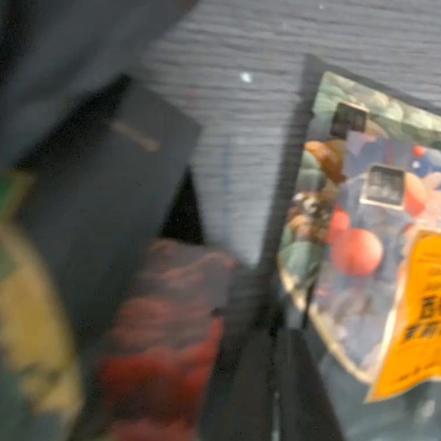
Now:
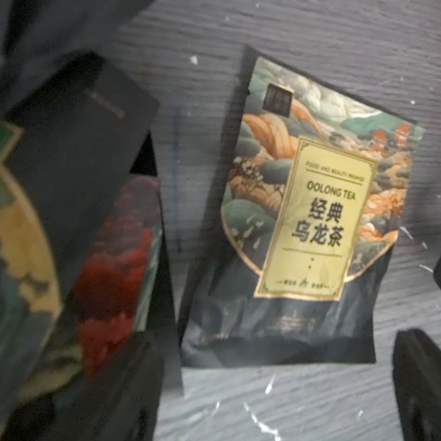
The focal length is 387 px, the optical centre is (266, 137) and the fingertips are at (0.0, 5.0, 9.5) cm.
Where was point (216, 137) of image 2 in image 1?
[272, 168]
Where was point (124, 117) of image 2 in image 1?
[157, 150]
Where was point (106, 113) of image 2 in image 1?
[134, 146]
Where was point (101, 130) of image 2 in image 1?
[128, 169]
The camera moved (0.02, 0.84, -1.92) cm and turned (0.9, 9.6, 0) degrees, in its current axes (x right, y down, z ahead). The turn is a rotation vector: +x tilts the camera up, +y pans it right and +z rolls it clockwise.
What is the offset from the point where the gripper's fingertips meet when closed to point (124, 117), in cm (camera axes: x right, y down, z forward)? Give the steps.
In image 1: (157, 150)
Lens distortion: small
Without the rotation = (157, 150) rotated by (-0.9, -9.6, 0) degrees = (83, 157)
Disparity in x = 83 − 124 = -41 px
Pixels from centre = 83 − 266 = -183 px
Depth = (focal length × move right − pixels from centre × move ahead) / disparity = (387 × 0.02 − (-183) × (-1.92)) / (-41) = (7.74 − 351.36) / (-41) = -343.62 / (-41) = 8.4 cm
Right of the camera = (x − centre x) × depth / focal length = (124 − 266) × 8.4 / 387 = -3.1 cm
Down from the camera = (y − centre y) × depth / focal length = (117 − 137) × 8.4 / 387 = -0.4 cm
From the fingertips = (right, down, depth) − fingertips = (-3.1, -0.4, 8.4) − (0.0, 5.0, 9.5) = (-3.1, -5.4, -1.1) cm
Would closing now pinch that exact spot? no
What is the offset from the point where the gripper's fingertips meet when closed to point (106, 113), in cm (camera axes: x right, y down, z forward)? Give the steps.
In image 1: (134, 146)
Lens distortion: small
Without the rotation = (134, 146) rotated by (-0.9, -9.6, 0) degrees = (56, 153)
Disparity in x = 56 − 106 = -50 px
Pixels from centre = 56 − 266 = -210 px
Depth = (focal length × move right − pixels from centre × move ahead) / disparity = (387 × 0.02 − (-210) × (-1.92)) / (-50) = (7.74 − 403.2) / (-50) = -395.46 / (-50) = 7.9 cm
Right of the camera = (x − centre x) × depth / focal length = (106 − 266) × 7.9 / 387 = -3.3 cm
Down from the camera = (y − centre y) × depth / focal length = (113 − 137) × 7.9 / 387 = -0.5 cm
From the fingertips = (right, down, depth) − fingertips = (-3.3, -0.5, 7.9) − (0.0, 5.0, 9.5) = (-3.3, -5.5, -1.6) cm
Would closing now pinch that exact spot? no
